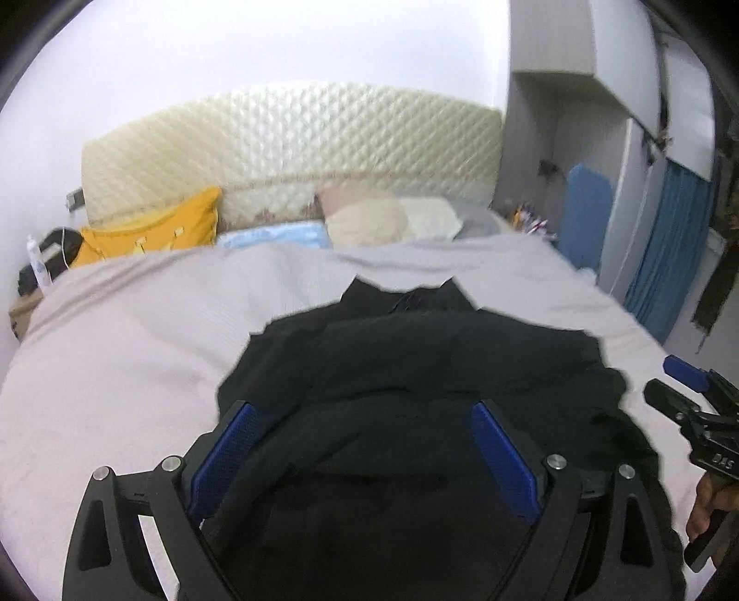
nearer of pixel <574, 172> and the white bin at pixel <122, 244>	no white bin in view
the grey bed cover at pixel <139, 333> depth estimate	414 millimetres
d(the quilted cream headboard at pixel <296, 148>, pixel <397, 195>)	388 millimetres
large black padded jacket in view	yes
